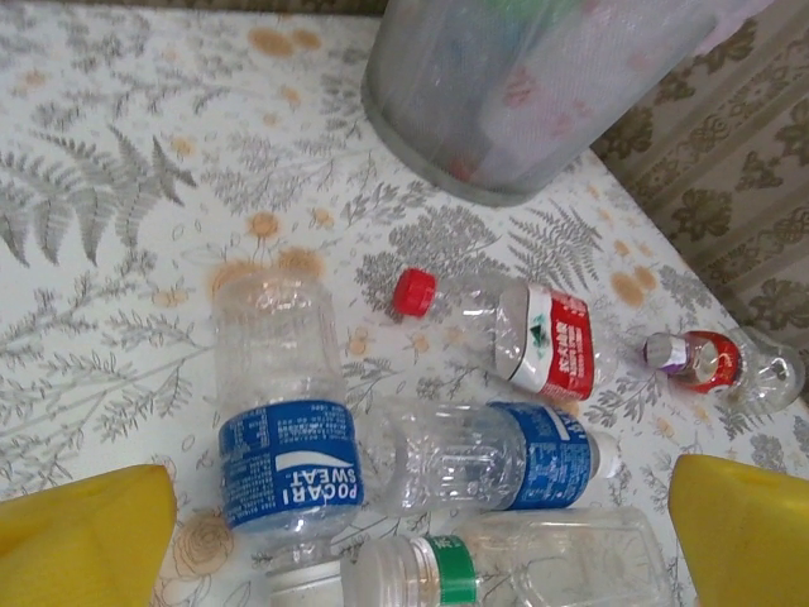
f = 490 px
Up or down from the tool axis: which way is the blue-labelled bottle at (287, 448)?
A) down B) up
A
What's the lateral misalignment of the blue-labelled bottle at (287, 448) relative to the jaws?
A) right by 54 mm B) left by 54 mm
B
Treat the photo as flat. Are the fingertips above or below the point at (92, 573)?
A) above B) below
A
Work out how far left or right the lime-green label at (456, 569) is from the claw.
Right by 20 mm.
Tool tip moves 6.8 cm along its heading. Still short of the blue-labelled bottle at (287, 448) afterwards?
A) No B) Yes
B
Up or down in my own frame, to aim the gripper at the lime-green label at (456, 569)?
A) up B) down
B
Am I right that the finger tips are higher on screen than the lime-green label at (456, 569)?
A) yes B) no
A
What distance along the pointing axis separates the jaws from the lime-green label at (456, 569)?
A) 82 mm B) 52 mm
A
